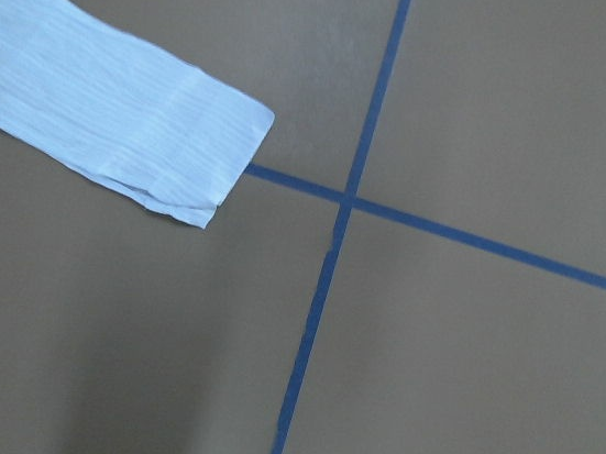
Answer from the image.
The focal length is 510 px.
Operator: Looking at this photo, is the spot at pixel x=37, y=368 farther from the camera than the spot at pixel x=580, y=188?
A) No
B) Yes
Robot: A
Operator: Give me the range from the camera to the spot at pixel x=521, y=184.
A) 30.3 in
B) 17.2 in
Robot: B
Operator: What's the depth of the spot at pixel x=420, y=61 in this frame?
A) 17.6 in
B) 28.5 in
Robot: A
